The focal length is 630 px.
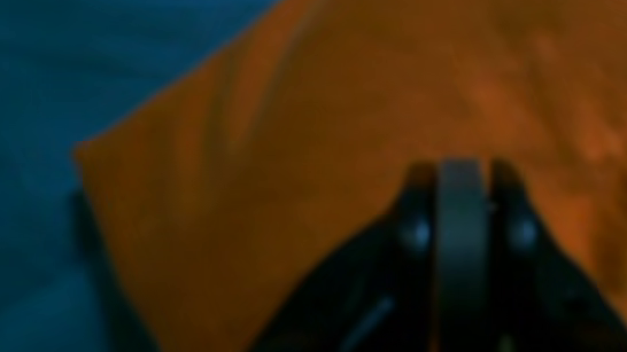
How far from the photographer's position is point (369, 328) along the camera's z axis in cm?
8.0

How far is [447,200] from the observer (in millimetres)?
94

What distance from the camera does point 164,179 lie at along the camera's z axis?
0.20m

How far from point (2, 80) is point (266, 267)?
0.11 meters

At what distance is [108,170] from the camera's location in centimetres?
20.0

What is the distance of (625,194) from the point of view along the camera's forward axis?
0.486 feet

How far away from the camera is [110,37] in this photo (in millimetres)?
214

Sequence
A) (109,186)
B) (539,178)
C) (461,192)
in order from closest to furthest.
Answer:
(461,192), (539,178), (109,186)

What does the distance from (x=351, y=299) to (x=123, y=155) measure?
13.4 centimetres

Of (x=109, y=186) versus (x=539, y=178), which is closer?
(x=539, y=178)

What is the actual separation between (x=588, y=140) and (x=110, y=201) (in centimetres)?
13.6

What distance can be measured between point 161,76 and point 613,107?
0.13 metres

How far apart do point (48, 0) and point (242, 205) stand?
9.3cm

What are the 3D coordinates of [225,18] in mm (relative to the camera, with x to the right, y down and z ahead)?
(-23, -45, 202)

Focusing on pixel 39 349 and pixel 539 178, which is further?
pixel 39 349

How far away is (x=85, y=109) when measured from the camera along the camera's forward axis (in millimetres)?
216

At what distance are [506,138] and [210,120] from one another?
0.275 feet

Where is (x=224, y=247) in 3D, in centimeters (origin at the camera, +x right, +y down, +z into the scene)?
(-2.3, 2.0, 18.2)

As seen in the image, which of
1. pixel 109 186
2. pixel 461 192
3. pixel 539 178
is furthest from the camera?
pixel 109 186

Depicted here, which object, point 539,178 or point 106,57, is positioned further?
point 106,57

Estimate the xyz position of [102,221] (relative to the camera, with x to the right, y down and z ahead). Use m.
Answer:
(-0.058, 0.014, 0.198)

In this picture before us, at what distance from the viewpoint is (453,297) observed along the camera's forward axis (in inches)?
3.55

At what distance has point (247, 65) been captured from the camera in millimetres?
189
